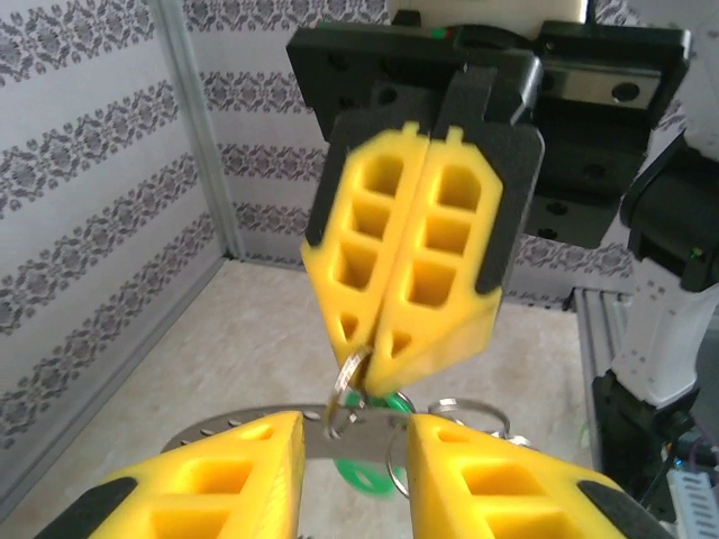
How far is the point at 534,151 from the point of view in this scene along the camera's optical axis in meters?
0.10

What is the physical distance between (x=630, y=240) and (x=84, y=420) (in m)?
0.76

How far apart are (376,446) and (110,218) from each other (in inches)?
28.69

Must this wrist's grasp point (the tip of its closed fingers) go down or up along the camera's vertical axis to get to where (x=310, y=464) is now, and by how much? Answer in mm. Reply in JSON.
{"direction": "down", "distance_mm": 222}

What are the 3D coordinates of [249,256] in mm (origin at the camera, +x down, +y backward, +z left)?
(-39, -1042, 240)

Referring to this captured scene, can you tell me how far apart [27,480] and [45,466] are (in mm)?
23

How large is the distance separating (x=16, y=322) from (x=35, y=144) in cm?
23.9

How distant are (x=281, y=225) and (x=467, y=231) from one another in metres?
0.88

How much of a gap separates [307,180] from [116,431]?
0.54m

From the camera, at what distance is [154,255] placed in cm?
81.6

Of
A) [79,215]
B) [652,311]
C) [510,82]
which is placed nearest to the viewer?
[510,82]

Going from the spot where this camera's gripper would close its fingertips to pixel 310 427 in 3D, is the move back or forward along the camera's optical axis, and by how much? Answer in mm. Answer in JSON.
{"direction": "forward", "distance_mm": 17}

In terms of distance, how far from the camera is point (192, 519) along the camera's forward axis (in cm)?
6.0

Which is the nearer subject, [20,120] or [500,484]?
[500,484]

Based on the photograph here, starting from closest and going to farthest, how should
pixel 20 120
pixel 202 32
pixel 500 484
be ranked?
pixel 500 484, pixel 20 120, pixel 202 32

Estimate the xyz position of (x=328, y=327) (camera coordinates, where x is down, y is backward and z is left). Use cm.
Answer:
(1.4, -11.1, 0.6)

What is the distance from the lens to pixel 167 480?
0.214 feet

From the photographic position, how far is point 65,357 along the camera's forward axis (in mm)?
662

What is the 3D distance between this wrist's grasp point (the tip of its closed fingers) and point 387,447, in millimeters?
23

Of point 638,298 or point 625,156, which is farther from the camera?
point 638,298

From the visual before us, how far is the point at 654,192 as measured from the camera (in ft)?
1.14

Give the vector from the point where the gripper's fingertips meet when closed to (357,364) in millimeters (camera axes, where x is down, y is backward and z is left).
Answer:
(-13, -12, -1)

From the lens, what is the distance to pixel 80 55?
2.028 ft

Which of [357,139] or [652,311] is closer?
[357,139]

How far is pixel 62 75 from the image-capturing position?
0.60 m

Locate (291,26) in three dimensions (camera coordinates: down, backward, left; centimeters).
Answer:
(-39.4, -70.0, 9.6)

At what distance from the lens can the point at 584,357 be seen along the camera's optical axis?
2.288 feet
